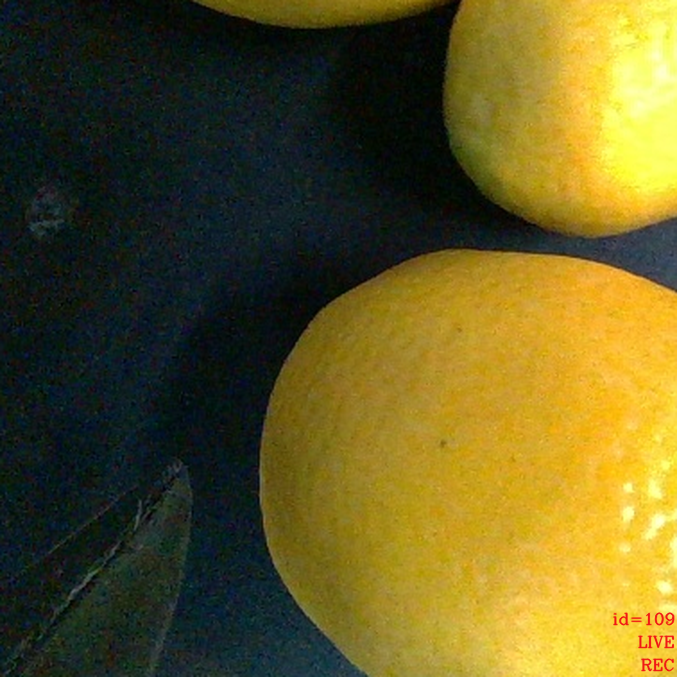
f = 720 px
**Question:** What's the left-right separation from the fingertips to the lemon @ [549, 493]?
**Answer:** right by 5mm

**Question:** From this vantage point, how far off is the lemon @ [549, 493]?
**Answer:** 75mm

